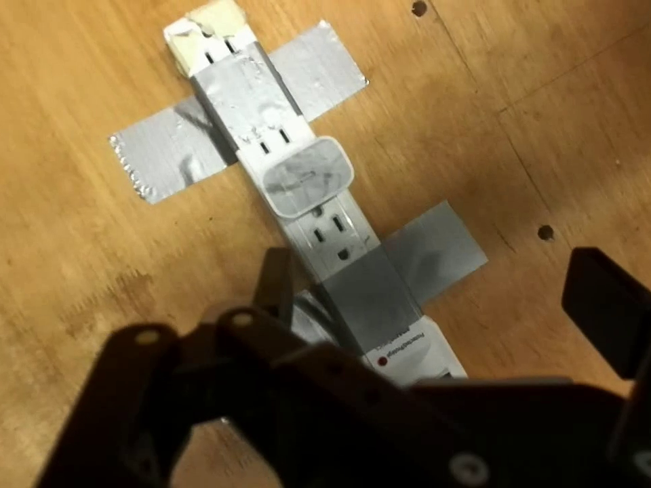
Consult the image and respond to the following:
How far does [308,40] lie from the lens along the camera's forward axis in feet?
1.007

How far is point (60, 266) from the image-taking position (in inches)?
11.88

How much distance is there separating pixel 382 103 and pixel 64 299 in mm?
226

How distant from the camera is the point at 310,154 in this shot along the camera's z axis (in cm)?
27.6

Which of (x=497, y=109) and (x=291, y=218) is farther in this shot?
(x=497, y=109)

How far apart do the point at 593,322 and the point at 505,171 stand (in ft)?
0.602

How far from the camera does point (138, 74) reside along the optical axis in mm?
304

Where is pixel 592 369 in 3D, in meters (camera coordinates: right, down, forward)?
(0.171, 0.081, 0.310)

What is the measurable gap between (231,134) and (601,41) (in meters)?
0.246

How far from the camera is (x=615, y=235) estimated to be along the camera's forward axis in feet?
1.025

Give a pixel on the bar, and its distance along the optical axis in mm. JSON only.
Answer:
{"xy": [332, 234], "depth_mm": 277}

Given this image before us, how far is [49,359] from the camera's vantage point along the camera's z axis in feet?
0.989

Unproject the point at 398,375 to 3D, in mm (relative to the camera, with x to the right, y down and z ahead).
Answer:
(40, 72, 271)

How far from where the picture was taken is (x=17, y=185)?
0.988 feet

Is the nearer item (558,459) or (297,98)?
(558,459)

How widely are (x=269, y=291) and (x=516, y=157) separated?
0.237 meters

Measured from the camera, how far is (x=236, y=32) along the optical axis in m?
0.277

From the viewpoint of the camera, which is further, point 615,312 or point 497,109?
point 497,109
